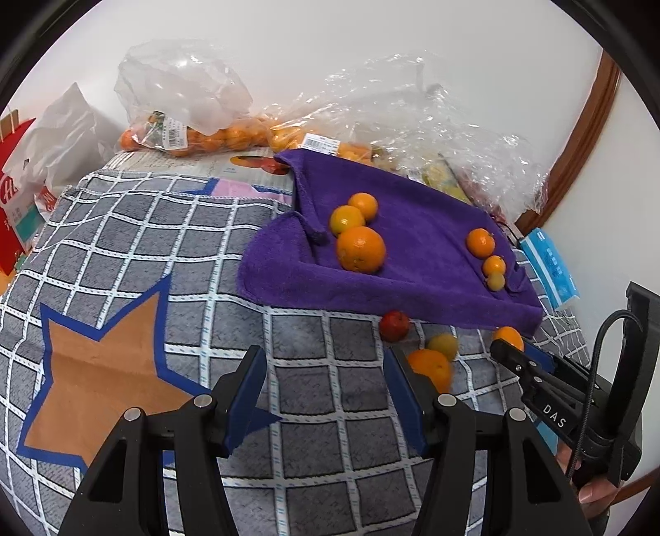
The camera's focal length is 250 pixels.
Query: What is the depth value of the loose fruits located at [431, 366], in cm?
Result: It's roughly 15.4 cm from the lens.
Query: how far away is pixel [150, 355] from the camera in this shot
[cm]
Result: Its depth is about 12.5 cm.
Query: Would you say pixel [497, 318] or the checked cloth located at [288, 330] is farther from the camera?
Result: Looks like pixel [497, 318].
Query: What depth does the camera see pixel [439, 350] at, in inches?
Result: Maybe 7.0 in.
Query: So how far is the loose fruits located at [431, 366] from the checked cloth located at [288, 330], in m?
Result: Straight line: 0.101 m.
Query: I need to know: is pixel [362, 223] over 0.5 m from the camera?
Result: nope
